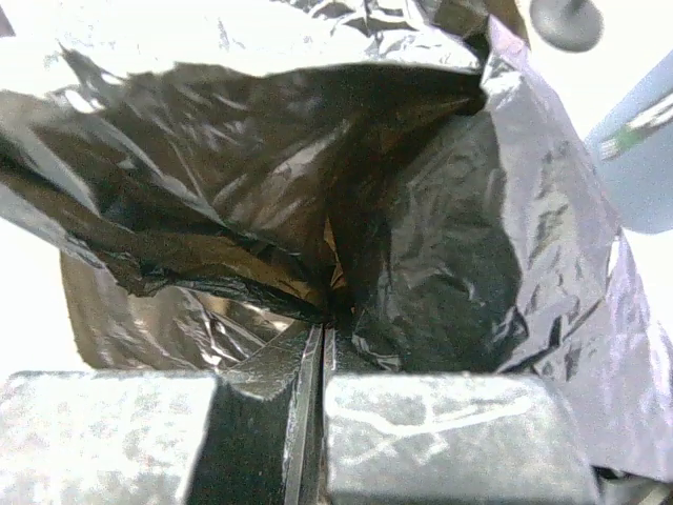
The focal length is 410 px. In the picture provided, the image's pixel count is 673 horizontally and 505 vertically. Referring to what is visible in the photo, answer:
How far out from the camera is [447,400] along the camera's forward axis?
3.3 cm

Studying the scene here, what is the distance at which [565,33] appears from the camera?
0.522 m

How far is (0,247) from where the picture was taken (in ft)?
1.414

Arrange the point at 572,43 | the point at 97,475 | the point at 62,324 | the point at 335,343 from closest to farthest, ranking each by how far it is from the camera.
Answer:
1. the point at 97,475
2. the point at 335,343
3. the point at 62,324
4. the point at 572,43

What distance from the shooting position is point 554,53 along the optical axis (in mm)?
517

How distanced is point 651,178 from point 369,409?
0.487 metres

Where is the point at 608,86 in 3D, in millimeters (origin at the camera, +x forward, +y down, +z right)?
(508, -203, 328)

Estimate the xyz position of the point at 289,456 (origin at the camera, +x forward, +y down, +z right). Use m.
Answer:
(0.060, 0.030, -0.008)

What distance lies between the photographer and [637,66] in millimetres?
517

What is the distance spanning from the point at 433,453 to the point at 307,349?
0.213ft

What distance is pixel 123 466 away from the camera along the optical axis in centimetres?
3.0

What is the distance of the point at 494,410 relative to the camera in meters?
0.032

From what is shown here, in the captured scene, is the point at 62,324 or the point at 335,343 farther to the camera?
the point at 62,324

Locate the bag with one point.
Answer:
(317, 169)

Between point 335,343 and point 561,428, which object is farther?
point 335,343

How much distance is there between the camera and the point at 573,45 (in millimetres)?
520
